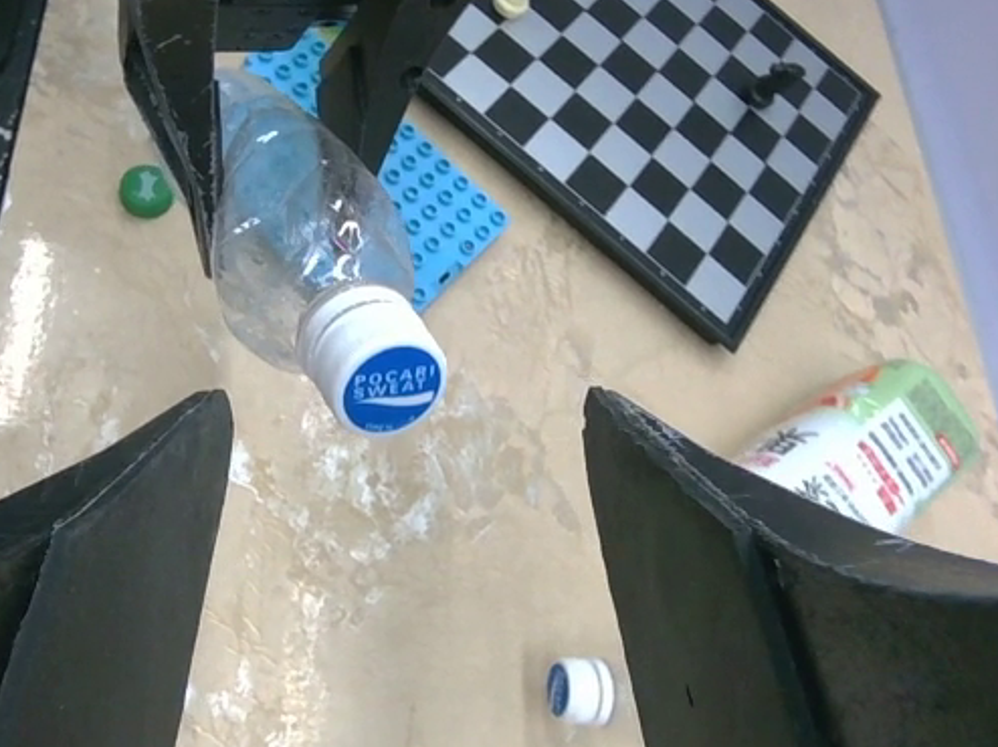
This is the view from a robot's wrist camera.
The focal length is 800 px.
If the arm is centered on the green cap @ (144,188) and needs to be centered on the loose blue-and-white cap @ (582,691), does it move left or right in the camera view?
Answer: right
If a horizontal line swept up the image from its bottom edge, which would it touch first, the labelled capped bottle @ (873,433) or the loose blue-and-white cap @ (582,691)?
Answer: the loose blue-and-white cap
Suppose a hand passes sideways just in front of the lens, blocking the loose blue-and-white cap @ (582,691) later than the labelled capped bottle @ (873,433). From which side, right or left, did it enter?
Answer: right
